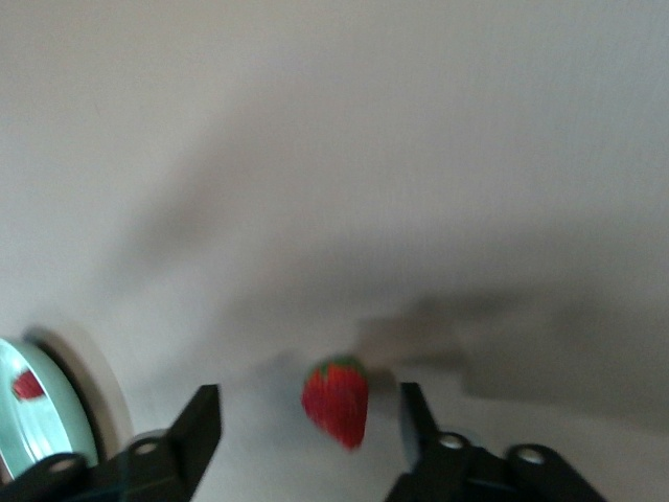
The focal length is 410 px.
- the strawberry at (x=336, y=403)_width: 1.3 inches.
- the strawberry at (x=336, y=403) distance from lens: 7.1 inches.
